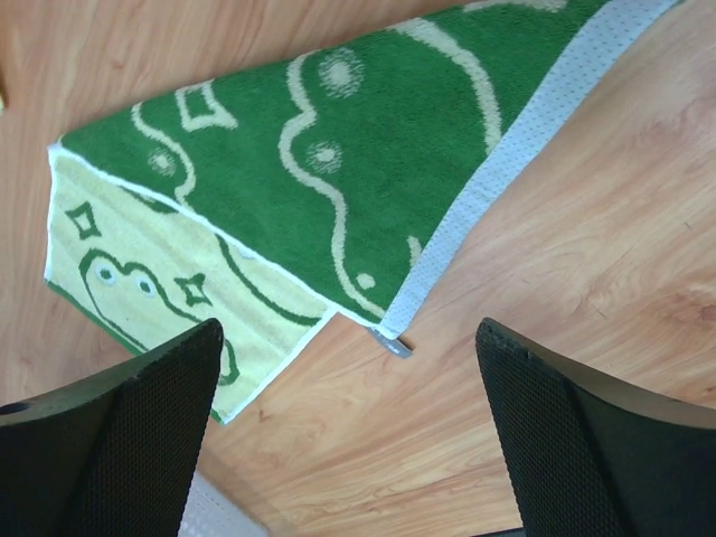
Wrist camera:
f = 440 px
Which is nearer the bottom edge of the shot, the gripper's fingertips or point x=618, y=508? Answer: point x=618, y=508
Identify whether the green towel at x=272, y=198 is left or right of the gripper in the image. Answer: left
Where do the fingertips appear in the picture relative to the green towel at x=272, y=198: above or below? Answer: below
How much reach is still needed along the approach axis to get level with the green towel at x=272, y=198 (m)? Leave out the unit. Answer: 0.120
